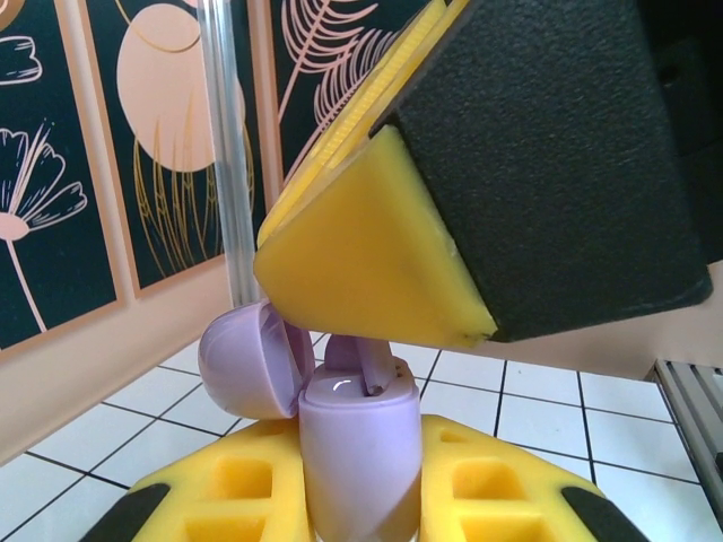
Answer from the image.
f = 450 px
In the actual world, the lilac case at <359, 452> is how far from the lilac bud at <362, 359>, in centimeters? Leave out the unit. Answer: 1.5
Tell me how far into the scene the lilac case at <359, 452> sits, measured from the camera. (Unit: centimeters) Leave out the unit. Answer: 6.5
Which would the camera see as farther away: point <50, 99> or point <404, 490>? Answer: point <50, 99>
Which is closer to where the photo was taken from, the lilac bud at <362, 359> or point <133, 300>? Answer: lilac bud at <362, 359>
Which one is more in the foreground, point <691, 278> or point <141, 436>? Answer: point <691, 278>
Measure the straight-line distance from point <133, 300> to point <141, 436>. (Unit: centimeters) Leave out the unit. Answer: 22.6
